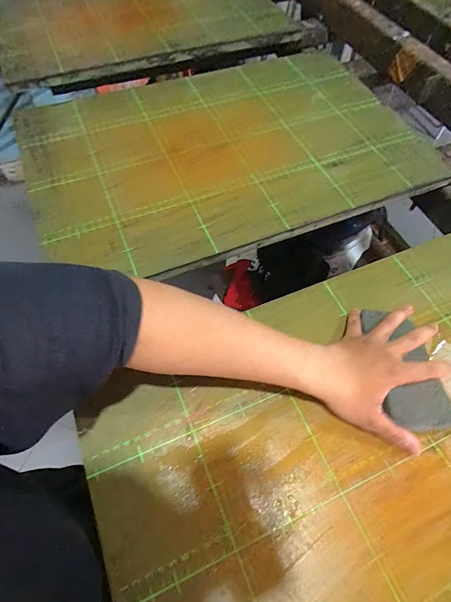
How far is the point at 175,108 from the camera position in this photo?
1.873ft

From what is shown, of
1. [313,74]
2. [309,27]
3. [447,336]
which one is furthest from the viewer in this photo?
[309,27]

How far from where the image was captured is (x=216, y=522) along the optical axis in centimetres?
28.1

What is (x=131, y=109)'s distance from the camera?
55.9cm

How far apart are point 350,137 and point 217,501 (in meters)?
0.539

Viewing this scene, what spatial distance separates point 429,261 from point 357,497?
0.289 metres

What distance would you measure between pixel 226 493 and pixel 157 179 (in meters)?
0.410

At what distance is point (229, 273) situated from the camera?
110.4 cm

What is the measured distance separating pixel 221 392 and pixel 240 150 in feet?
1.208

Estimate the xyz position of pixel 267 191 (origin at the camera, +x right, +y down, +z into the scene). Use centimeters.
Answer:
(6.0, -15.2, 47.4)

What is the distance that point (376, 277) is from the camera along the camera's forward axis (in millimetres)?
408

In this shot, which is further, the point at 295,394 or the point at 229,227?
the point at 229,227

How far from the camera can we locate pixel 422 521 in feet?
0.915

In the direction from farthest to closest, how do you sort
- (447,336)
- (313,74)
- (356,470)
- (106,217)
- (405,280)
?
(313,74) > (106,217) > (405,280) > (447,336) > (356,470)

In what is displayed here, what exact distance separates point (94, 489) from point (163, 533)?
0.229 ft

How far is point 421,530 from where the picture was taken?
276 millimetres

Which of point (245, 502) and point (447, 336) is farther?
point (447, 336)

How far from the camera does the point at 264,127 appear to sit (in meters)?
0.544

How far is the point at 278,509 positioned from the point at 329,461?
0.062 meters

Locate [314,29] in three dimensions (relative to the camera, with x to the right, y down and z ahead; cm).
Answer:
(19.3, -58.8, 74.4)

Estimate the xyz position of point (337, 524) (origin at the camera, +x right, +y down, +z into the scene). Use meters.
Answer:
(0.096, 0.190, 0.280)

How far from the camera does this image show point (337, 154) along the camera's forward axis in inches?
20.23

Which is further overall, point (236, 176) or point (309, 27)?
point (309, 27)
